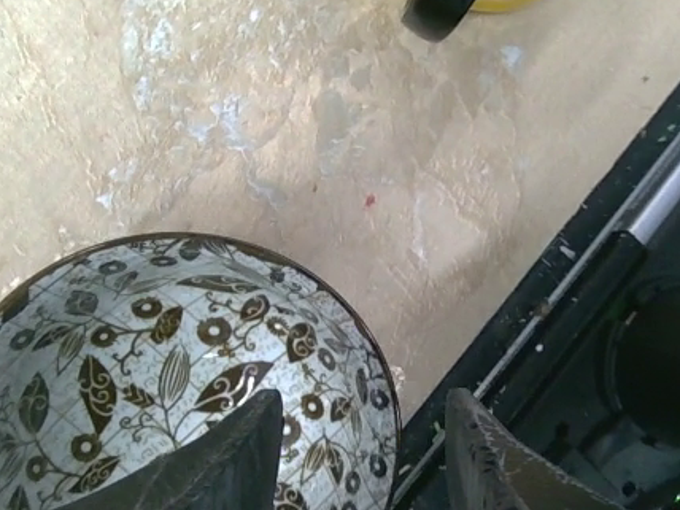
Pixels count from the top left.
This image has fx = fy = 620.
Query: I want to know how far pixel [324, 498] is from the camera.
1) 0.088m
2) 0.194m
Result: 2
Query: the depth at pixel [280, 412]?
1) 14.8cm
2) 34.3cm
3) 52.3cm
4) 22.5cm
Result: 1
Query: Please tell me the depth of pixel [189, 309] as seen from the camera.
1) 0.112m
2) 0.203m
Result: 2
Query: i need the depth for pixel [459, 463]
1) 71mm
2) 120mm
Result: 2
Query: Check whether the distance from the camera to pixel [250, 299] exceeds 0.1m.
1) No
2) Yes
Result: 2
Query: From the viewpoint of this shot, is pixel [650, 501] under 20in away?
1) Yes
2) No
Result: 1
